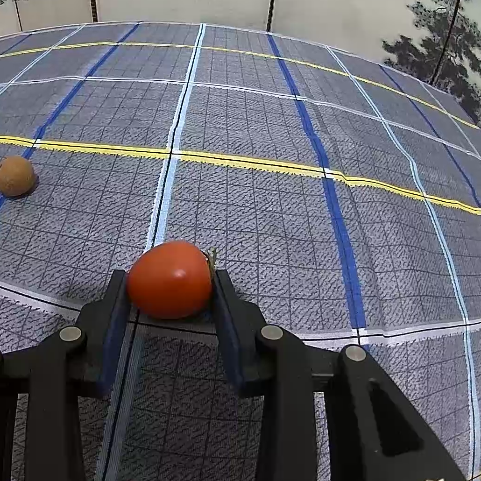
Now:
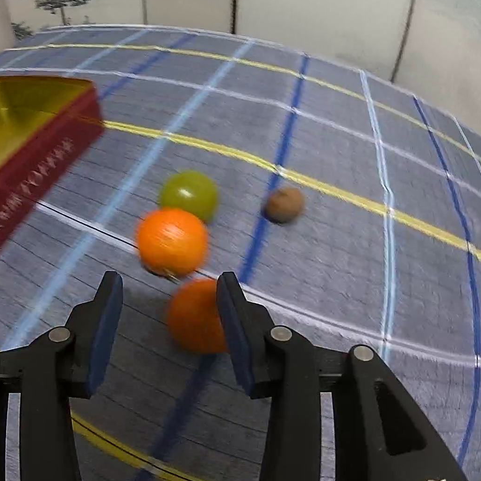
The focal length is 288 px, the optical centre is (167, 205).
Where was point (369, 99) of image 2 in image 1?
[198, 45]
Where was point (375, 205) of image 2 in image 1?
[152, 150]
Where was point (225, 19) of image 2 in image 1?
[87, 12]
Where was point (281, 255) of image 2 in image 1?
[7, 231]
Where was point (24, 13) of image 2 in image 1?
out of view
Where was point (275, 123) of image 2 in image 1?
[56, 97]
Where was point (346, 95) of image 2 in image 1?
[167, 48]
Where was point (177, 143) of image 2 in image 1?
out of view
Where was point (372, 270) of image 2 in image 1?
[123, 230]
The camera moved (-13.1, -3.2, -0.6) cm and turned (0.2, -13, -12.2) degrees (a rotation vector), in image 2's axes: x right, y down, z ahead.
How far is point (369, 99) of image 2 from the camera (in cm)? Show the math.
In image 1: (198, 45)
Lens distortion: too large to triangulate
Estimated depth ~ 30.9 cm
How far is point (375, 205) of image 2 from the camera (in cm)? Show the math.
In image 1: (152, 150)
Lens distortion: too large to triangulate
Estimated depth ~ 19.1 cm
